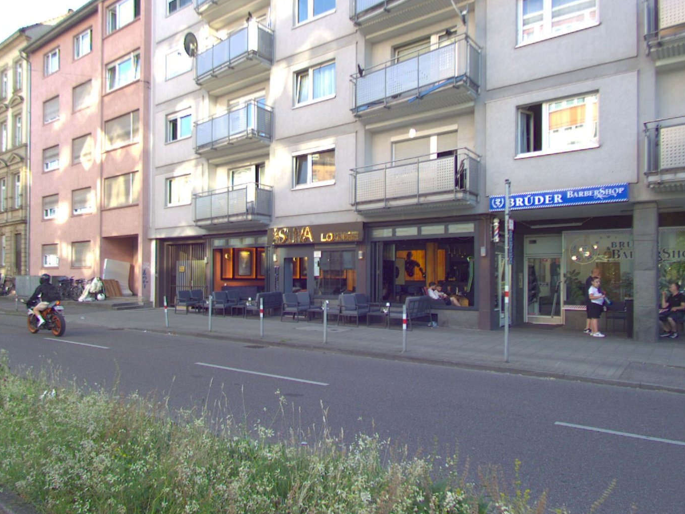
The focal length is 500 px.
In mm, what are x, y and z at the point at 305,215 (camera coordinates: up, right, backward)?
(1390, -1298, -17226)

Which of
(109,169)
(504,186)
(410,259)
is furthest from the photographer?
(109,169)

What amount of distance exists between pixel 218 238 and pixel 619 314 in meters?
13.9

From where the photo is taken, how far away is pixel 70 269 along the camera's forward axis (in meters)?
26.7

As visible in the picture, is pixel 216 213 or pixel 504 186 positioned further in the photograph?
pixel 216 213

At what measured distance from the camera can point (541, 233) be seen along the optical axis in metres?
16.1

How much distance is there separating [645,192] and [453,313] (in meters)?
5.27

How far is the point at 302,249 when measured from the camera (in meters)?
17.4

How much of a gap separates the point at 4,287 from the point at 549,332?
32.7 meters

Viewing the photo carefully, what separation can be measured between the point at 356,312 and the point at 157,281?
1166 centimetres

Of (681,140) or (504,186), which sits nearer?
(681,140)

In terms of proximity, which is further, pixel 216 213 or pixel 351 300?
pixel 216 213

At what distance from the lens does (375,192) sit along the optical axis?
14848 mm

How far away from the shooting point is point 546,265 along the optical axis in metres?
19.1

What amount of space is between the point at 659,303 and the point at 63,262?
27569mm

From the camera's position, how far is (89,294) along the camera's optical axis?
76.1 feet

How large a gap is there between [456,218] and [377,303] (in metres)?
3.49

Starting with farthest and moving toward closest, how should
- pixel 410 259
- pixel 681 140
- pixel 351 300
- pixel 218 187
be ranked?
1. pixel 410 259
2. pixel 218 187
3. pixel 351 300
4. pixel 681 140

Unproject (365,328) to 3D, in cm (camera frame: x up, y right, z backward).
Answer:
(-200, 64, -1447)

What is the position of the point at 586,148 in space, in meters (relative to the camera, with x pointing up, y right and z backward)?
(2.47, 5.67, -12.57)

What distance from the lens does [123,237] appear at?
23452 mm

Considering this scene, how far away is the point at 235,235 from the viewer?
63.3 feet

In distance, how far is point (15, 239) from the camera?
3104cm
